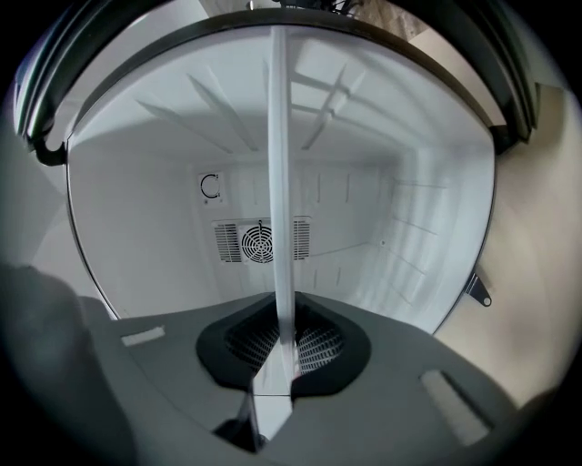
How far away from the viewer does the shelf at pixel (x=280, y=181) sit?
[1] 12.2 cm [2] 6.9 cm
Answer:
[2] 6.9 cm
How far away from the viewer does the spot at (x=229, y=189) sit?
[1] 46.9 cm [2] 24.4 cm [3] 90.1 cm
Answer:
[2] 24.4 cm
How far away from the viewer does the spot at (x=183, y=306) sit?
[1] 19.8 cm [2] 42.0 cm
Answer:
[1] 19.8 cm
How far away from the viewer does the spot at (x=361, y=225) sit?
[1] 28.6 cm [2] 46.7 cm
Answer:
[1] 28.6 cm
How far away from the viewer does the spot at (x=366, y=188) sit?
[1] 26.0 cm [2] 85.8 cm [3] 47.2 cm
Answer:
[1] 26.0 cm
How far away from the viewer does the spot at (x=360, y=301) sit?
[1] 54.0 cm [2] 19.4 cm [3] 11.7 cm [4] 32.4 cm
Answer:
[4] 32.4 cm
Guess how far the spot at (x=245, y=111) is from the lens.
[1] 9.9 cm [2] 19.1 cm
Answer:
[1] 9.9 cm
